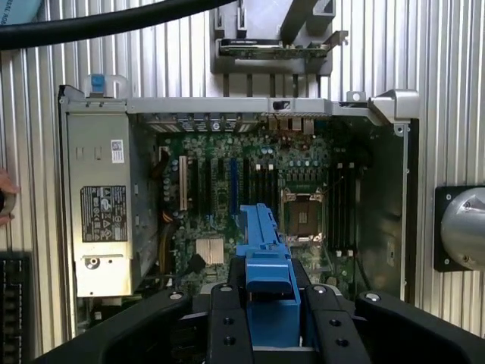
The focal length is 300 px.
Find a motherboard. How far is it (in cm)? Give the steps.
Pixel: (295, 172)
Endpoints: (161, 211), (351, 211)
Size in the image = 351 - 161 = 190 px
Physical size ≈ 31.7 cm
Depth = focal length * physical size / size in the image = 300 * 31.7 / 190 = 50.1 cm
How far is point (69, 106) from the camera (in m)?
0.323
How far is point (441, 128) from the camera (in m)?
0.534
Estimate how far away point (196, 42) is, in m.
0.491
